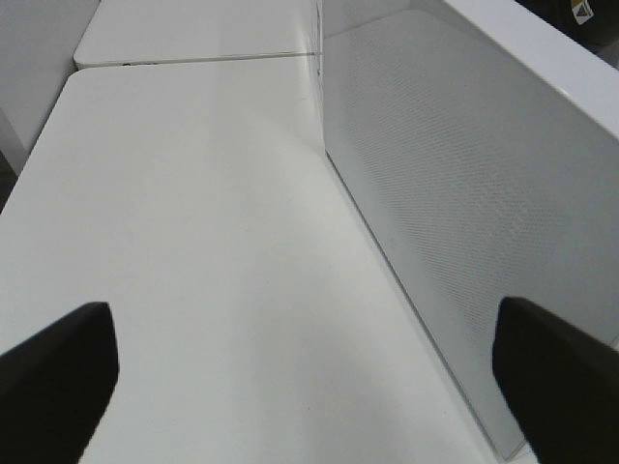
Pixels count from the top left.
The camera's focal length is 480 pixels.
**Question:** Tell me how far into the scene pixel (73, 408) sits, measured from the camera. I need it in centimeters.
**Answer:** 10.0

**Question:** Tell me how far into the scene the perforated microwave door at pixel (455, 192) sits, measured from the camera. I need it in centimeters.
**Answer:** 29.2

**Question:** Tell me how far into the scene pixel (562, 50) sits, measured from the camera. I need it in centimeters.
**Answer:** 21.3

